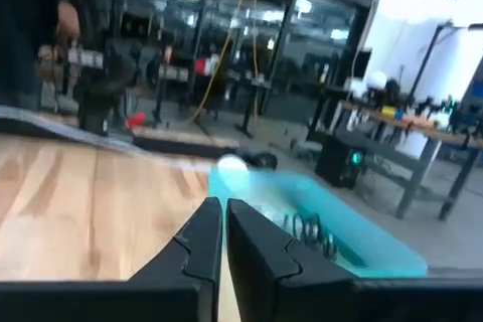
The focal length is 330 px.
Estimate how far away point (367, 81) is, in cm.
376.5
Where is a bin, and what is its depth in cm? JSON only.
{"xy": [351, 244], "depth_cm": 44.9}
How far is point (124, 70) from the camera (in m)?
0.46
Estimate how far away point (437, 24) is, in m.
3.90
